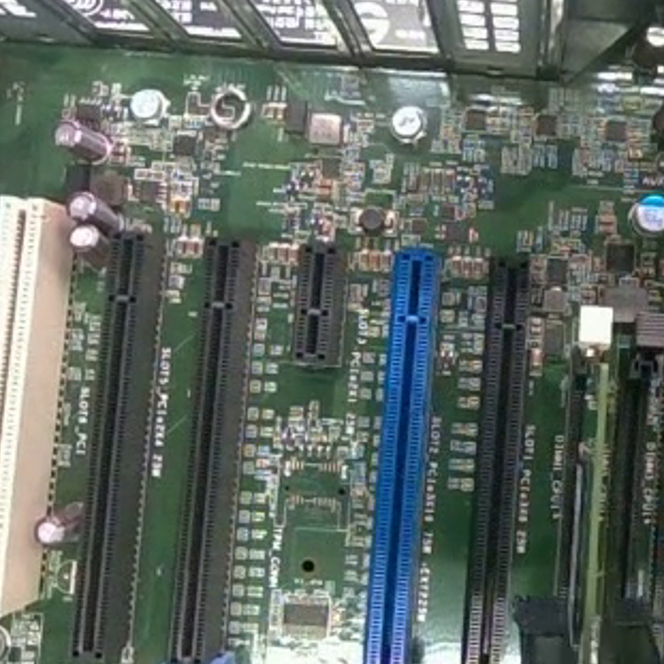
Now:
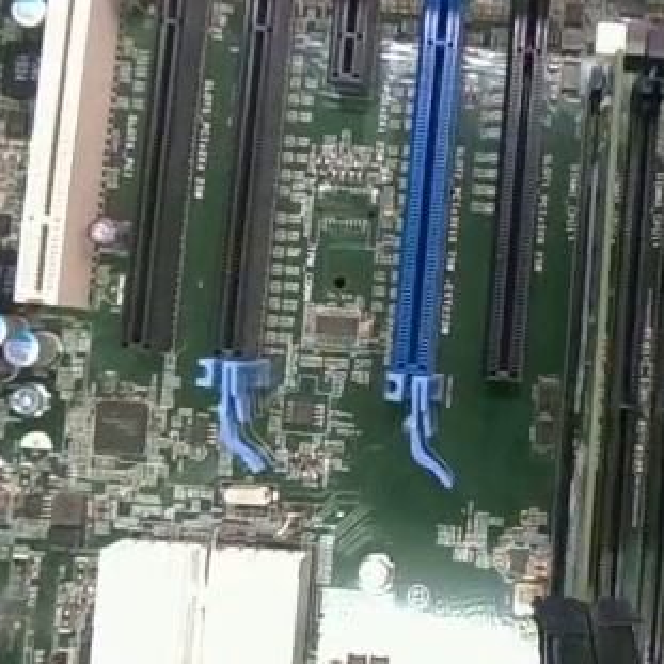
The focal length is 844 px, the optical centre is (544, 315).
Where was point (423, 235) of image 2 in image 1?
[397, 521]
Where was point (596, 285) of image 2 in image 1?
[583, 569]
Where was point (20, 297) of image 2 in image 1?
out of view
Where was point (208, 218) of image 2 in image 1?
[166, 501]
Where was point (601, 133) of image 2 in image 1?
[586, 408]
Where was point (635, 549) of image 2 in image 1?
out of view
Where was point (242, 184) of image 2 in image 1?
[202, 467]
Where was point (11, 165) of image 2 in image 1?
out of view
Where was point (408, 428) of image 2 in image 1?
out of view
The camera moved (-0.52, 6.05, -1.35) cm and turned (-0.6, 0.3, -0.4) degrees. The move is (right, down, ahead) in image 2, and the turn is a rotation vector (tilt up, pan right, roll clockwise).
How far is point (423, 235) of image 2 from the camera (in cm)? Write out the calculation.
Same point in image 1: (397, 521)
Lens distortion: small
Corrected for the turn = (397, 521) rotated by (0.6, -0.3, 0.4) degrees = (391, 511)
Parallax in y = 511 - 235 = 276 px
Pixels from centre = 511 - 315 = 196 px
Depth = (focal length * move down - pixels from centre * move ahead) / parallax = (844 * 6.05 - 196 * (-1.35)) / 276 = (5106.2 - (-264.6)) / 276 = 5370.8 / 276 = 19.5 cm
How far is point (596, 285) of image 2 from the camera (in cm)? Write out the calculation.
Same point in image 1: (583, 569)
Lens distortion: small
Corrected for the turn = (583, 569) rotated by (0.6, -0.3, 0.4) degrees = (577, 560)
Parallax in y = 560 - 285 = 275 px
Pixels from centre = 560 - 315 = 245 px
Depth = (focal length * move down - pixels from centre * move ahead) / parallax = (844 * 6.05 - 245 * (-1.35)) / 275 = (5106.2 - (-330.75)) / 275 = 5436.95 / 275 = 19.8 cm
